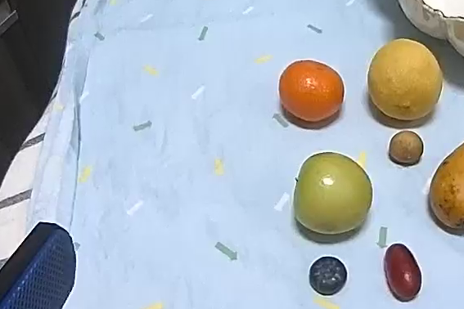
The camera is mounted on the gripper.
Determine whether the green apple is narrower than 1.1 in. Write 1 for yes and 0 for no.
0
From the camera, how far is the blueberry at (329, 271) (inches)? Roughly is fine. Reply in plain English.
The blueberry at (329, 271) lies at roughly 10 in from the camera.
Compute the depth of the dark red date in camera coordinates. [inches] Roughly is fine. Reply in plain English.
The range from the camera to the dark red date is 10 in.
